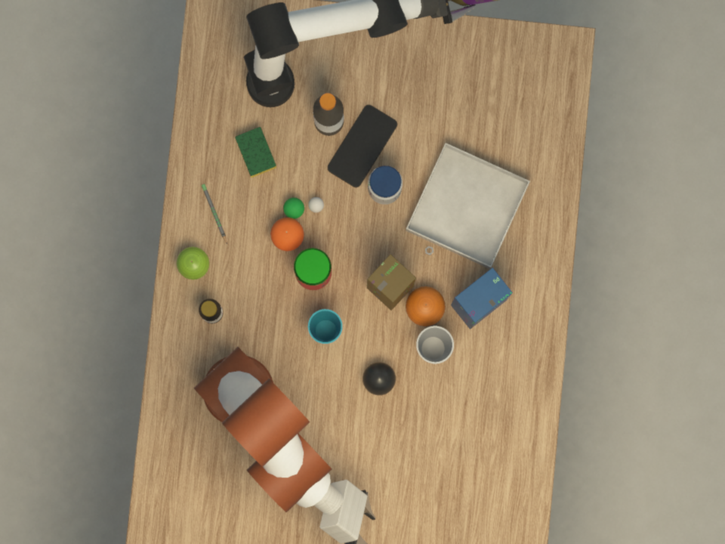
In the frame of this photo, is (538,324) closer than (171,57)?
Yes

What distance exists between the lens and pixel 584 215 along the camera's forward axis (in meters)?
5.12

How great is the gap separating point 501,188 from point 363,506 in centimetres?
71.5

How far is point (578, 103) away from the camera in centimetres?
440.3

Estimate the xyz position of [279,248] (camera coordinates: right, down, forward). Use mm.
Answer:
(-164, -47, 4333)

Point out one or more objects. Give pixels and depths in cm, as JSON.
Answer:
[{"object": "tray", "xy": [467, 205], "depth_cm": 437.9}, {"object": "can", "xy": [313, 269], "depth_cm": 425.7}]

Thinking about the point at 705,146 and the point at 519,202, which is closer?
the point at 519,202

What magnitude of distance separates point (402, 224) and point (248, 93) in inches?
15.98

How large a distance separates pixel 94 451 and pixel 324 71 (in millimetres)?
1179

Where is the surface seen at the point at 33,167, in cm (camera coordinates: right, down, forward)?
(-77.1, -24.5, 512.2)

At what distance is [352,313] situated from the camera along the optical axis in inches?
171.64

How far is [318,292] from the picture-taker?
436.3 centimetres

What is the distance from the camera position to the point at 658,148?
513.3cm

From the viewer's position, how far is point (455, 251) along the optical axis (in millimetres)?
4352

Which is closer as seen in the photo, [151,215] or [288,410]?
[288,410]

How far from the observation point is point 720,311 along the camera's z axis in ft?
16.72

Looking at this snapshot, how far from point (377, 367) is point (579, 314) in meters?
0.94

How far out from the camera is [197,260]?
4309 mm
